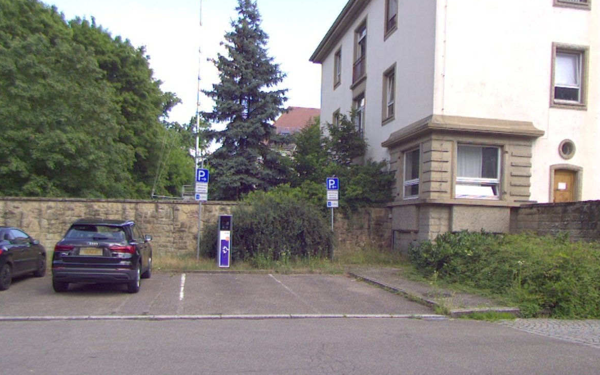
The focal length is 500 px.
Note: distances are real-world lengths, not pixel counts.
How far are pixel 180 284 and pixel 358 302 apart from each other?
14.7 feet

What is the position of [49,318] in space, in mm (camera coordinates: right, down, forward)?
(-3995, 2011, 7889)

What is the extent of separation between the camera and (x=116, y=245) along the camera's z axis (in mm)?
10720

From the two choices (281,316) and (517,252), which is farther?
(517,252)

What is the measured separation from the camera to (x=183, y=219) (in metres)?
18.8

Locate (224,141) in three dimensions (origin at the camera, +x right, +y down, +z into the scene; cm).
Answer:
(-323, -188, 2187)

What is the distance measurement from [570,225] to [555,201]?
38.2 inches

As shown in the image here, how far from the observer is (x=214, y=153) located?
69.8 feet

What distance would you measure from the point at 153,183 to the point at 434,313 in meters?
44.3

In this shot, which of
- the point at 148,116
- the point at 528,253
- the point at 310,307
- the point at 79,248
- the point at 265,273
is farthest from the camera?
the point at 148,116

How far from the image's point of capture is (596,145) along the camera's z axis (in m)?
18.9

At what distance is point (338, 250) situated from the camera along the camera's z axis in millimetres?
18058

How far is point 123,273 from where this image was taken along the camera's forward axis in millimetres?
10752

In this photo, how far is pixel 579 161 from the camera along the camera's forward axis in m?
18.8

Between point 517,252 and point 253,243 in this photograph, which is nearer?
point 517,252

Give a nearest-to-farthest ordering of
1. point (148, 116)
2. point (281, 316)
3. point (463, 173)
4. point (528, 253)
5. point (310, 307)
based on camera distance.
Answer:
point (281, 316) < point (310, 307) < point (528, 253) < point (463, 173) < point (148, 116)

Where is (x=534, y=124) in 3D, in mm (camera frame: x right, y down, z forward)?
(8411, -2137, 18428)

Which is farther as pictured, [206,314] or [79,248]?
[79,248]

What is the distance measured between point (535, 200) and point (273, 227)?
28.5ft

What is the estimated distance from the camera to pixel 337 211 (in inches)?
792

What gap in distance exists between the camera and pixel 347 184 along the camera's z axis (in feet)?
65.9

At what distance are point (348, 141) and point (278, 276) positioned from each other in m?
10.3

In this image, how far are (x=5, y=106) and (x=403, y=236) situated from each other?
70.7 ft
